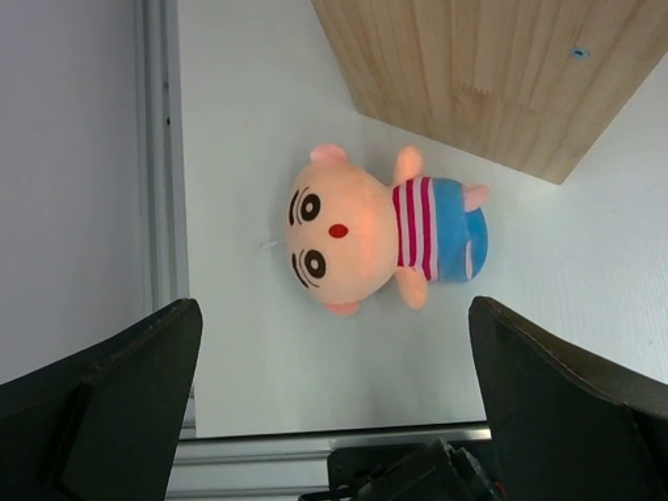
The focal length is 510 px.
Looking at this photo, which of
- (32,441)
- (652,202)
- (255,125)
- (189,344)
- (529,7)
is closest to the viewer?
(32,441)

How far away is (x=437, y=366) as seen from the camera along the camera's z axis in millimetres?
453

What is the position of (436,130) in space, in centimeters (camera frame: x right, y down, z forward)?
(9.1, -10.7, 45.6)

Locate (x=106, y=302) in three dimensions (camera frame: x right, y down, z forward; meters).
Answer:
(-0.225, 0.051, 0.503)

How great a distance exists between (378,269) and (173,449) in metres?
0.291

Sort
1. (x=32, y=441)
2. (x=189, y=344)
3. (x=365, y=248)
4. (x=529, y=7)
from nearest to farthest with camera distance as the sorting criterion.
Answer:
(x=32, y=441)
(x=189, y=344)
(x=529, y=7)
(x=365, y=248)

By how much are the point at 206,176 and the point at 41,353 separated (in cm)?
22.5

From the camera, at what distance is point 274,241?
1.651ft

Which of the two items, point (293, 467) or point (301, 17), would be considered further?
point (301, 17)

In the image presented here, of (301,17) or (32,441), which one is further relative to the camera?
(301,17)

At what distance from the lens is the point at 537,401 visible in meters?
0.098

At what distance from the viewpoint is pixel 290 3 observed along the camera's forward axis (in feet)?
1.763

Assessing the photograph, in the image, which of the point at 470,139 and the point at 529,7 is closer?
the point at 529,7

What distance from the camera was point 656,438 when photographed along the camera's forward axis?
0.061 meters

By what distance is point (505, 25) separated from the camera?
266 mm

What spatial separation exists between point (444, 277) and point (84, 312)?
328mm

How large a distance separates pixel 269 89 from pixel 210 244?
0.561ft

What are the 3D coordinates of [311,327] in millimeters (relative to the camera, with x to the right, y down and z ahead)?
(-21, 72, 483)

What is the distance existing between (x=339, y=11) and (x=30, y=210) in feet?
0.993

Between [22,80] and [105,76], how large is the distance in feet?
0.392

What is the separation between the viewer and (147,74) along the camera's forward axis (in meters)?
0.584

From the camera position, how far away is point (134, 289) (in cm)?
54.5

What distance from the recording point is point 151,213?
0.559 meters
